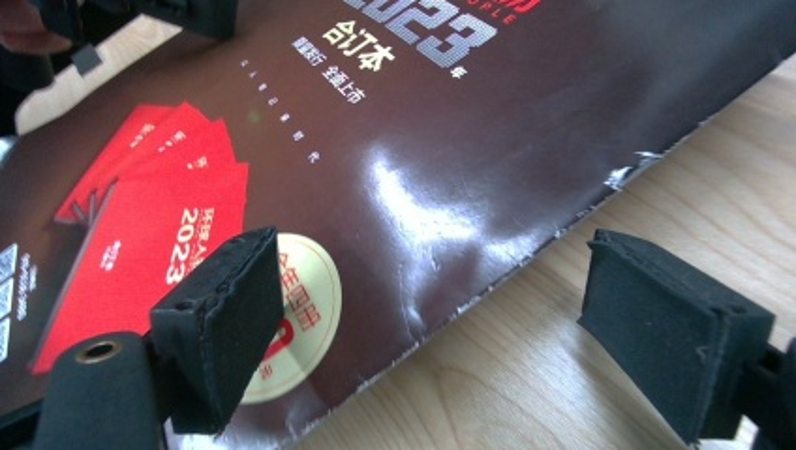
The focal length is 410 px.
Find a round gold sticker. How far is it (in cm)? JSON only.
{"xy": [305, 314], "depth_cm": 9.3}
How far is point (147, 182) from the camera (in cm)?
15.5
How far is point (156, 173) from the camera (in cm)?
15.7
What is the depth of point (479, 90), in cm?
12.6
